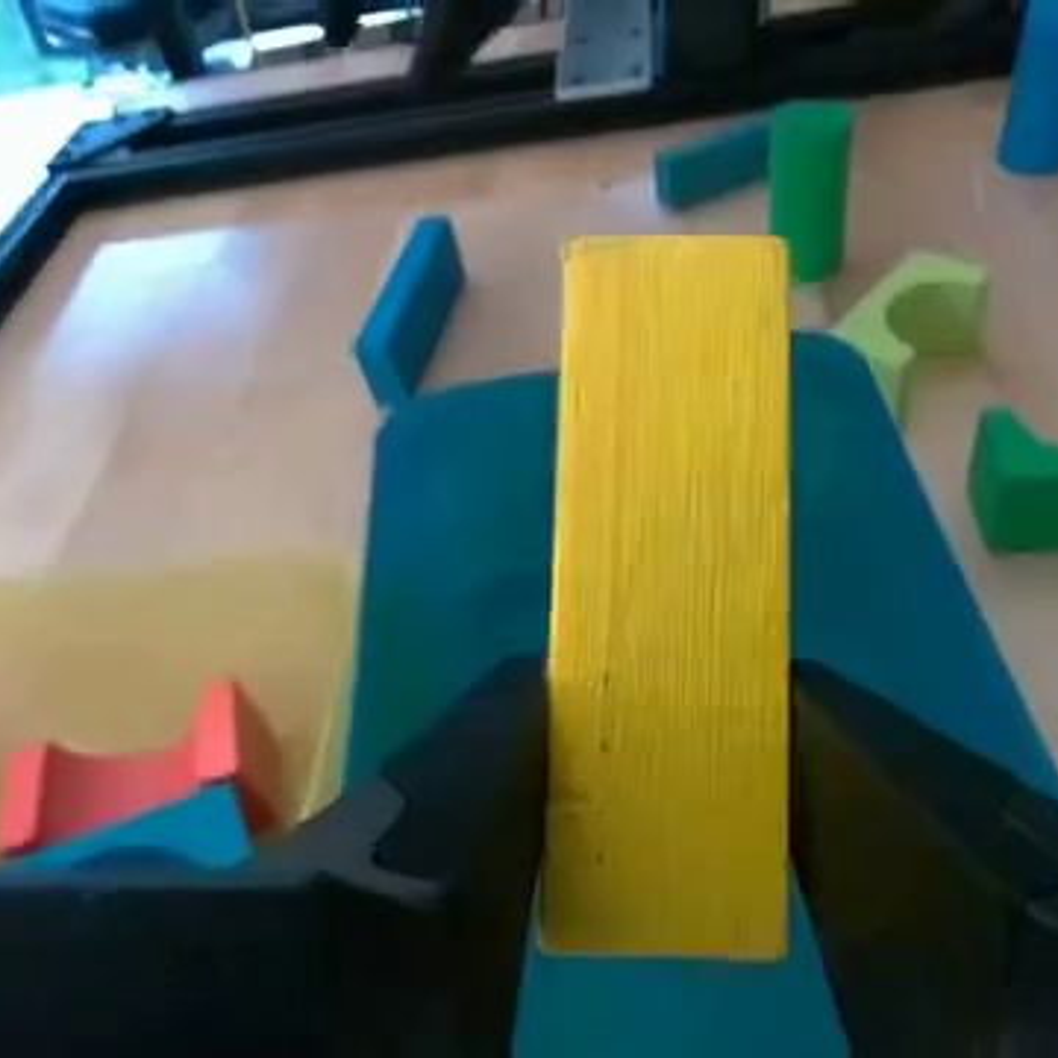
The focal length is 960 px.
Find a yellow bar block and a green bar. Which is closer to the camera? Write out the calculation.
Yellow bar block: at (668, 648), depth ≈ 9.8 cm
Green bar: at (812, 127), depth ≈ 33.9 cm
Comparison: 9.8 < 33.9
Closer to the camera: yellow bar block
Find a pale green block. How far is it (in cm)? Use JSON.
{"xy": [915, 318], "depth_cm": 32.0}
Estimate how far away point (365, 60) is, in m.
0.604
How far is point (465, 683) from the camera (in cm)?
25.8
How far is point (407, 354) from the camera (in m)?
0.368
